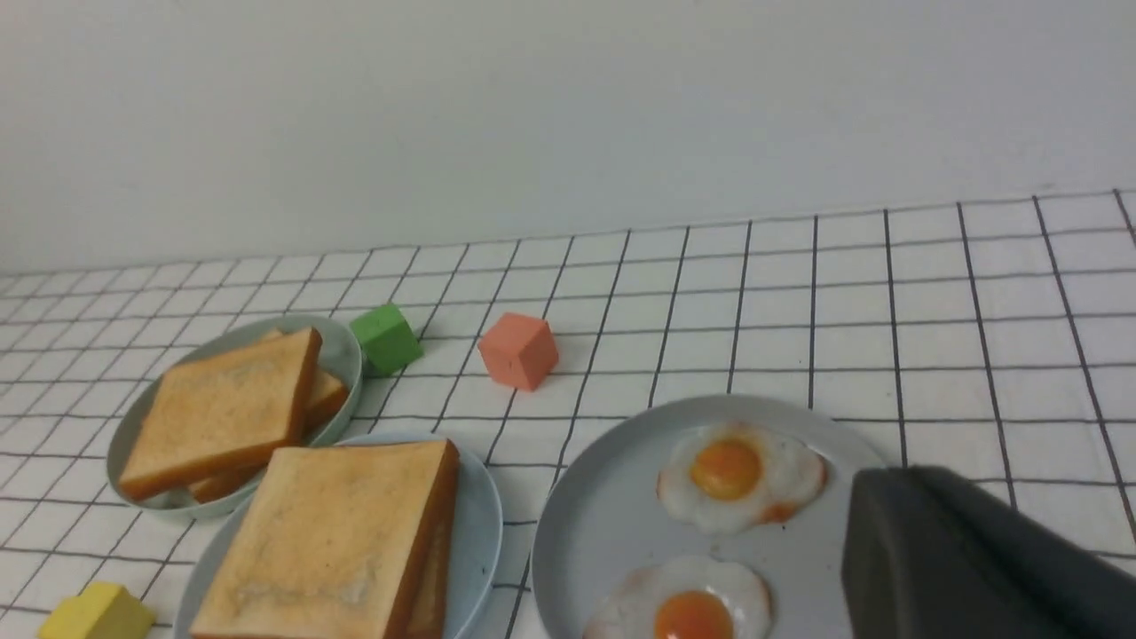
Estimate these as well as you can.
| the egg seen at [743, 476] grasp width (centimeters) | 9.0 |
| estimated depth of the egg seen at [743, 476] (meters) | 0.428 |
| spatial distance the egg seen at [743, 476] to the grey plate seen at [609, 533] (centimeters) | 7.8 |
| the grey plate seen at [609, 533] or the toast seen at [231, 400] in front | grey plate |
